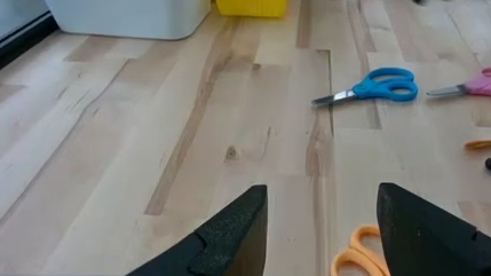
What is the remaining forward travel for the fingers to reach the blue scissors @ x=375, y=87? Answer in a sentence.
To be level with the blue scissors @ x=375, y=87, the gripper must still advance 10.9 inches.
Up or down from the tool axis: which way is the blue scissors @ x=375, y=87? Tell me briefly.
Shift down.
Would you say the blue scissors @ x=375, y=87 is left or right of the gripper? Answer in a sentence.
With respect to the fingers, the blue scissors @ x=375, y=87 is located on the right.
